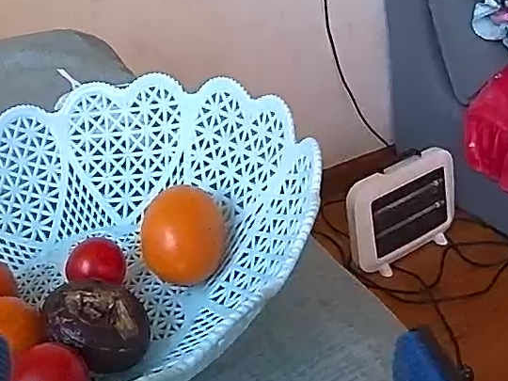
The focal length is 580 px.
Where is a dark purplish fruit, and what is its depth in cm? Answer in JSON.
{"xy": [101, 321], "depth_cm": 20.2}
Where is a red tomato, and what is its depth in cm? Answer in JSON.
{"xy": [49, 380], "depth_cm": 17.8}
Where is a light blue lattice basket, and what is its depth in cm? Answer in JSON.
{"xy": [23, 189], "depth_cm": 30.9}
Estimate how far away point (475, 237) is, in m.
1.37
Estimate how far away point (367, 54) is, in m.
1.54
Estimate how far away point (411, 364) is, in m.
0.10
